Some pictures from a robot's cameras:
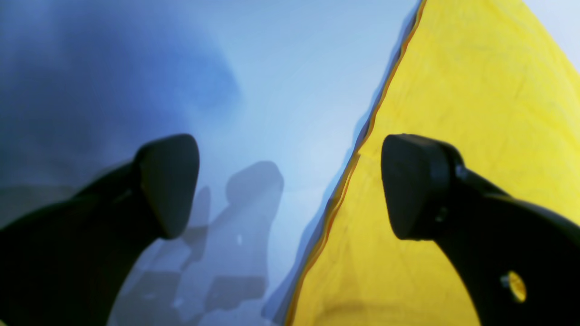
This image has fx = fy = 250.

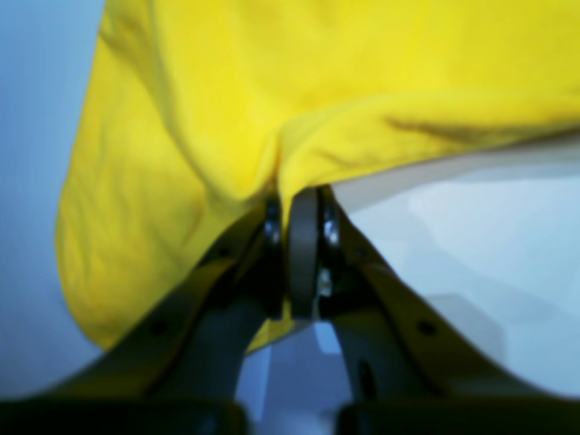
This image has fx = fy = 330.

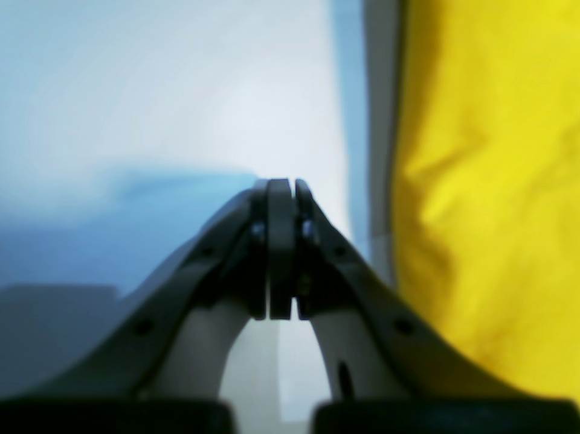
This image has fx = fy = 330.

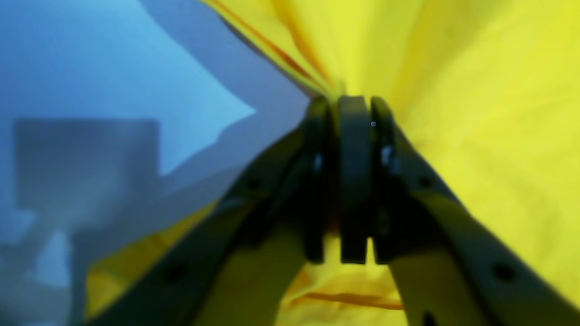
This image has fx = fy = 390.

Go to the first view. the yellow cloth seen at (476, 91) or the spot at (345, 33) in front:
the spot at (345, 33)
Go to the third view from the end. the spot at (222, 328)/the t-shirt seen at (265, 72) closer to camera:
the spot at (222, 328)
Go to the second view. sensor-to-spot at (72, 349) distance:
21.3 centimeters
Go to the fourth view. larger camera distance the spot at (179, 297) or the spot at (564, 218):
the spot at (564, 218)
